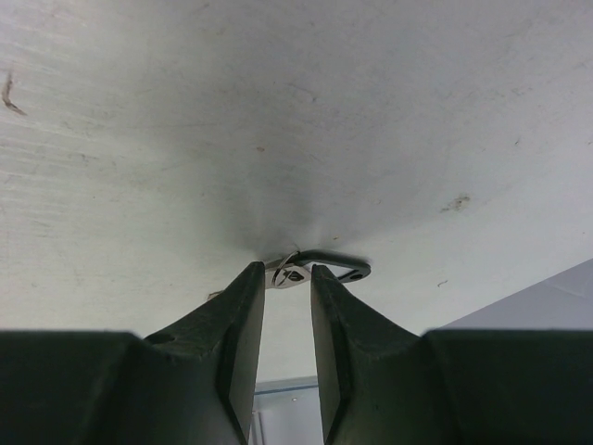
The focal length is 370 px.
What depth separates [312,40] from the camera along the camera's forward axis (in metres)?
0.07

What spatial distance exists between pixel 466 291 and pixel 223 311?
227 mm

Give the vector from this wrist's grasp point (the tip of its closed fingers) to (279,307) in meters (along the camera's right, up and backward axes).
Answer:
(-0.006, -0.030, -0.059)

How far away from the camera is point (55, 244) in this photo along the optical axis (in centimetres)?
11.6

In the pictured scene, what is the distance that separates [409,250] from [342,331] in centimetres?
11.2

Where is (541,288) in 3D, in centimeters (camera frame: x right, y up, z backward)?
(22.2, -6.1, -32.5)

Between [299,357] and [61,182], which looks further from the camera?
[299,357]

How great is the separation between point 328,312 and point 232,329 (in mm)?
25

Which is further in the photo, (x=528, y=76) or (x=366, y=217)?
(x=366, y=217)

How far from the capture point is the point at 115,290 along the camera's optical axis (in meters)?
0.15

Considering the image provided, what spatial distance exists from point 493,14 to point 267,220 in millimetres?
86

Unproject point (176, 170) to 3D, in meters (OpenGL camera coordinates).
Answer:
(-0.032, 0.014, -0.099)

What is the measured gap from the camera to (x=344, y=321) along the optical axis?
3.28 inches

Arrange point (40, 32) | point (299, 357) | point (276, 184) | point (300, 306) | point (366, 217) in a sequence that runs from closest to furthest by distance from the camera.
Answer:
1. point (40, 32)
2. point (276, 184)
3. point (366, 217)
4. point (300, 306)
5. point (299, 357)

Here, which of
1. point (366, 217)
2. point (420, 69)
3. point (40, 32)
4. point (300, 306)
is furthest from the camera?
point (300, 306)

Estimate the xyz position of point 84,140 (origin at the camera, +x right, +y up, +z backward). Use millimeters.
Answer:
(-49, 19, -84)

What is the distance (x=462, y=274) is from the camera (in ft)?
0.75

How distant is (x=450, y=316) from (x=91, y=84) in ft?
1.10

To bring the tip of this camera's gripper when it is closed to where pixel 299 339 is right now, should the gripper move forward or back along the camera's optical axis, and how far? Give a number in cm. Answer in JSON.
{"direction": "forward", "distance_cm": 14.3}

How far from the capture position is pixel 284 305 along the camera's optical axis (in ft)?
0.69

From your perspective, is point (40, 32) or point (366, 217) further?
point (366, 217)

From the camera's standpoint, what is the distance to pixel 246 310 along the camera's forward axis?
0.09 metres

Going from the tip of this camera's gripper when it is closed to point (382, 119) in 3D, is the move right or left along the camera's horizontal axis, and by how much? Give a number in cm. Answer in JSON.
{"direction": "right", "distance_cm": 2.7}

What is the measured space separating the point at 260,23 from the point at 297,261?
0.337 feet

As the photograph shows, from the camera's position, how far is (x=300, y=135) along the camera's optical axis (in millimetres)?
98

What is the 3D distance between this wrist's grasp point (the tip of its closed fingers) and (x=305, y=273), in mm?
17

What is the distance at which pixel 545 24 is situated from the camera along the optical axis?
8.4 cm
